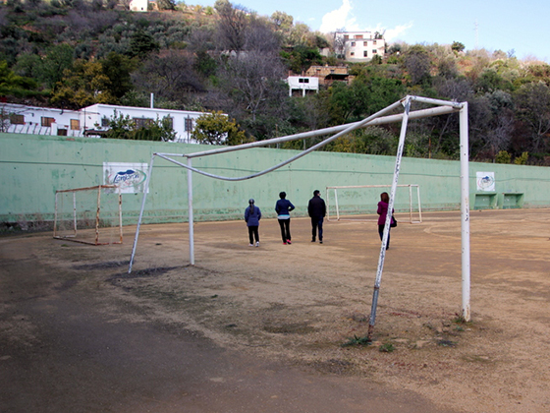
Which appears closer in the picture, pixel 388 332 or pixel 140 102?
pixel 388 332

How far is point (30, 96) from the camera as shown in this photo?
2060 inches

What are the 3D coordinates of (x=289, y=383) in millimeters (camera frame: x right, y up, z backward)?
(132, -1605, -4248)

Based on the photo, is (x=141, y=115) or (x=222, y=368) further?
(x=141, y=115)

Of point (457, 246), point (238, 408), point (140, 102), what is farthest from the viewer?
point (140, 102)

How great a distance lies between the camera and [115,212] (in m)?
23.0

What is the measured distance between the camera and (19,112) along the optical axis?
37.7 metres

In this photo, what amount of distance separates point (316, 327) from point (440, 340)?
1507mm

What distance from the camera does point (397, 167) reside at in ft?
17.7

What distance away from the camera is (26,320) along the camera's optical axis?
6.68m

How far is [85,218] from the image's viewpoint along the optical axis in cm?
2220

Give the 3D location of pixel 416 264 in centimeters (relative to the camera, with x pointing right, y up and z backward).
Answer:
(328, -133, -1065)

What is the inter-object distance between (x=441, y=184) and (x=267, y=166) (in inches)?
623

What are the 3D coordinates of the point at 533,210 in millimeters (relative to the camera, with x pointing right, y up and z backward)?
(20020, -343, -35267)

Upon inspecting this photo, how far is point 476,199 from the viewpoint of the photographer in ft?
125

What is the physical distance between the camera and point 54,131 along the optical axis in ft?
132

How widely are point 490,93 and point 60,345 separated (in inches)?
2803

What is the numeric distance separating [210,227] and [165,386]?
17.9m

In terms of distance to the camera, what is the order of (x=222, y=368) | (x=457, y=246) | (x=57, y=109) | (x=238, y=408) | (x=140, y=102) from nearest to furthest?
(x=238, y=408), (x=222, y=368), (x=457, y=246), (x=57, y=109), (x=140, y=102)

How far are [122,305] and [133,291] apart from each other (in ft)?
3.19

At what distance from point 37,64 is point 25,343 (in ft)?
232

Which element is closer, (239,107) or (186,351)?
(186,351)

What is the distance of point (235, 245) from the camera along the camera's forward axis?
14813 mm
